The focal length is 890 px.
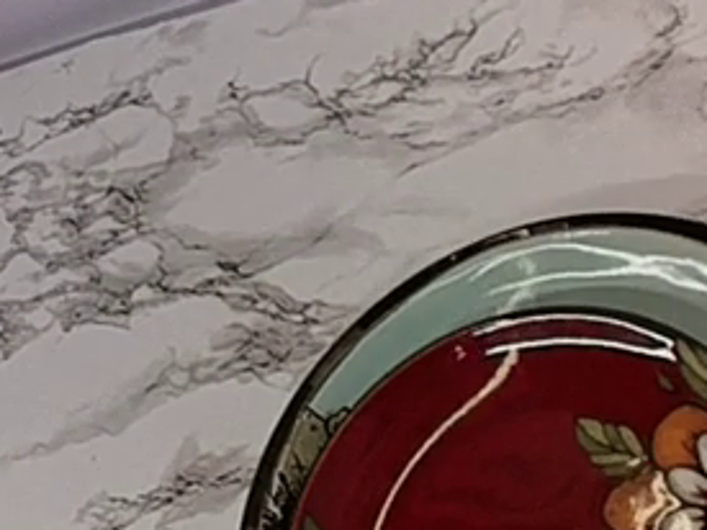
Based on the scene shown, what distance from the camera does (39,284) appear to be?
48.3 centimetres

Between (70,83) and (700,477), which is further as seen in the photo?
(70,83)

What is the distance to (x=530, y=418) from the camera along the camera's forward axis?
0.891 ft

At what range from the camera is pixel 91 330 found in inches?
17.52

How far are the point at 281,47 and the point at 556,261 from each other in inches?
10.03

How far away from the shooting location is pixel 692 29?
36.5 centimetres

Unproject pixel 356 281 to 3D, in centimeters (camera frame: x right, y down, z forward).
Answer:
(0.1, 0.7, 38.4)

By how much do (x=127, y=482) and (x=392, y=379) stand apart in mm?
160

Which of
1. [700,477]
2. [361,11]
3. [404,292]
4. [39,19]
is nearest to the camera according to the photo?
[700,477]

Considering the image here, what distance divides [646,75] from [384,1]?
0.161 m

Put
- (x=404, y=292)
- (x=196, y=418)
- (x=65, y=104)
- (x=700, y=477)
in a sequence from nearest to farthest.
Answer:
(x=700, y=477) → (x=404, y=292) → (x=196, y=418) → (x=65, y=104)

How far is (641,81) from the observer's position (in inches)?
14.38

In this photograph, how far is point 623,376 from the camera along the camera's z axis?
0.862 feet

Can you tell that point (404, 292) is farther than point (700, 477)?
Yes

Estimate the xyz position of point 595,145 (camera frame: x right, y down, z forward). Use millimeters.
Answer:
(102, -49, 360)

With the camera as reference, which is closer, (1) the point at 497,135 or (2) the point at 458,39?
(1) the point at 497,135

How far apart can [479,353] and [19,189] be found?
37.1cm

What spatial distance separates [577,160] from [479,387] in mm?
127

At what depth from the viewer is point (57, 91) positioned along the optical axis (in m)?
0.578

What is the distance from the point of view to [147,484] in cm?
37.9

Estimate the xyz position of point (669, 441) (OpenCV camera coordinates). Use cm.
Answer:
(9.4, 5.2, 24.9)

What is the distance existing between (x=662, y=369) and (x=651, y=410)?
0.013 metres

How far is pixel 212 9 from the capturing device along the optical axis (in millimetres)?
541
